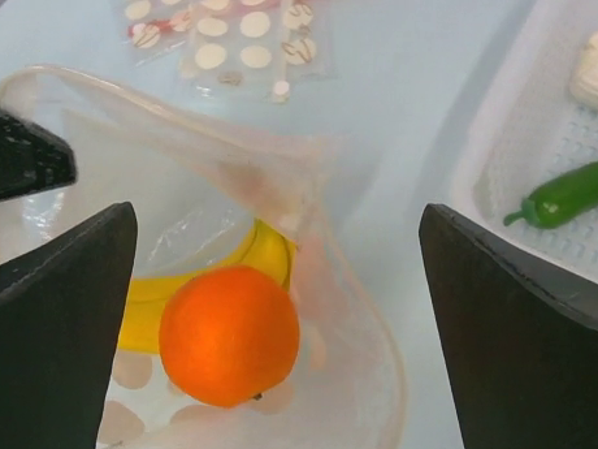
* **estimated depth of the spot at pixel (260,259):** 376 mm
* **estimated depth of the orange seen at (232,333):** 251 mm
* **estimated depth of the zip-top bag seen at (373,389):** 350 mm
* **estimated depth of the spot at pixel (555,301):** 84 mm
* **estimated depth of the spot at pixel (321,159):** 428 mm
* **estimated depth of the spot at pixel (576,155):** 387 mm
